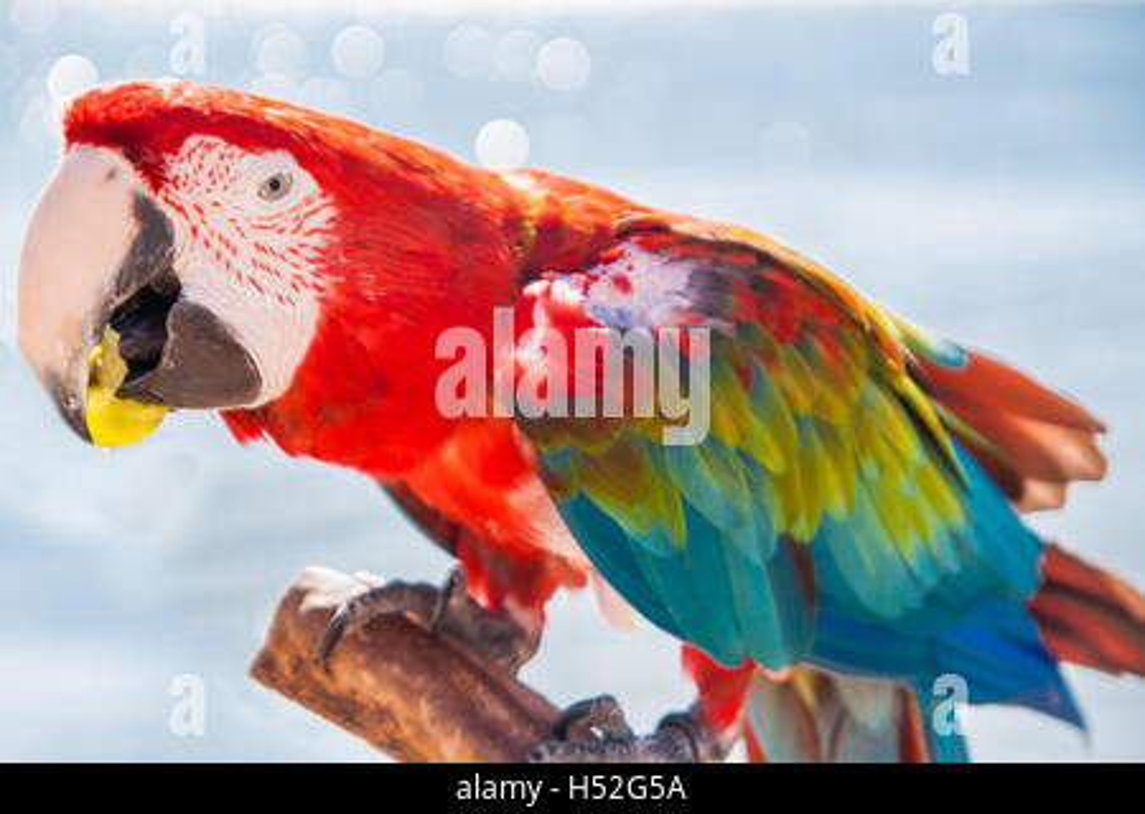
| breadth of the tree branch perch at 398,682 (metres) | 0.042 |
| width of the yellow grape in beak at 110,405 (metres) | 0.023 |
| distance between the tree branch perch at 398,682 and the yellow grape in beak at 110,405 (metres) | 0.147 |
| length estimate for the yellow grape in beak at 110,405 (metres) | 0.034 |
